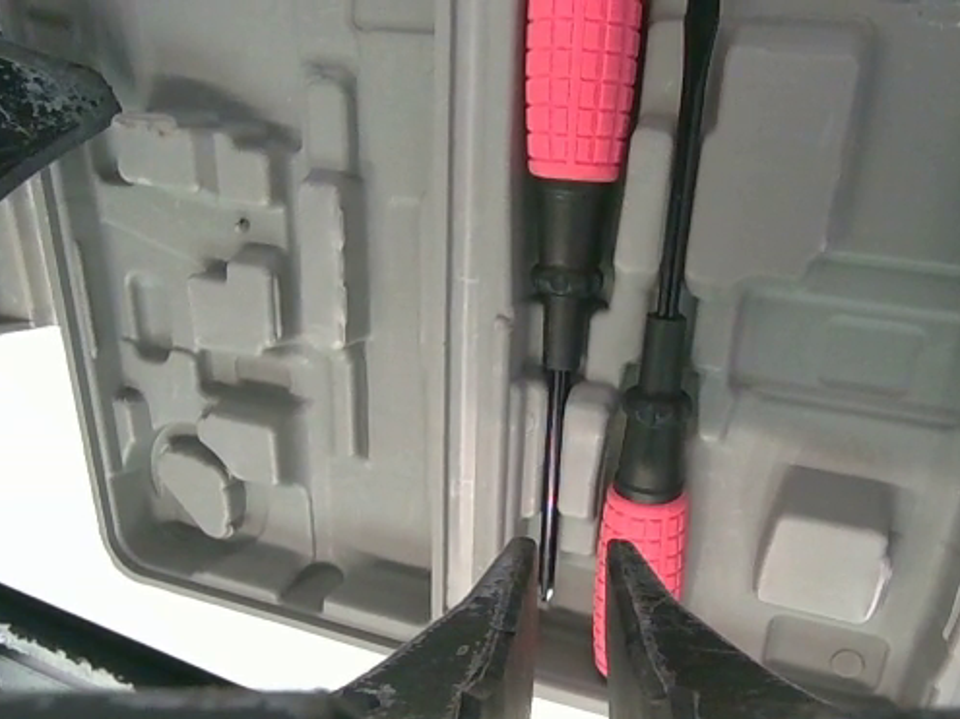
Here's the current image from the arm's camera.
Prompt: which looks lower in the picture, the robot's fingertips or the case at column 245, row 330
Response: The robot's fingertips are lower in the picture.

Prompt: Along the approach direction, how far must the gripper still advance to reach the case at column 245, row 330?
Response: Approx. 3.0 in.

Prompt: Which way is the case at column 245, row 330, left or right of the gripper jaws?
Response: The case at column 245, row 330? left.

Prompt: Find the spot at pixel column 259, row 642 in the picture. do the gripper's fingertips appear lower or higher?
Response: The gripper's fingertips are higher in the picture.

